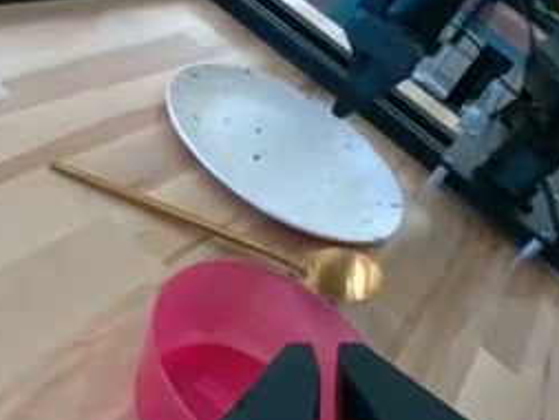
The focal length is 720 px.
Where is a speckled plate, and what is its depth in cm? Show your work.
Pixel: (294, 160)
Opposite edges: (166, 94), (403, 213)
Size in the image = sqrt((403 - 166)^2 + (213 - 94)^2) = 265 px
Real size: about 20.8 cm
Depth = focal length * real size / size in the image = 720 * 20.8 / 265 = 56.5 cm
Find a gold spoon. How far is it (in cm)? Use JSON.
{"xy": [339, 270], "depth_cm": 46.2}
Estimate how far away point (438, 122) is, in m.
0.747
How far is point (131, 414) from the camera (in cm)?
31.8
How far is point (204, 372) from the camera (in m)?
0.358
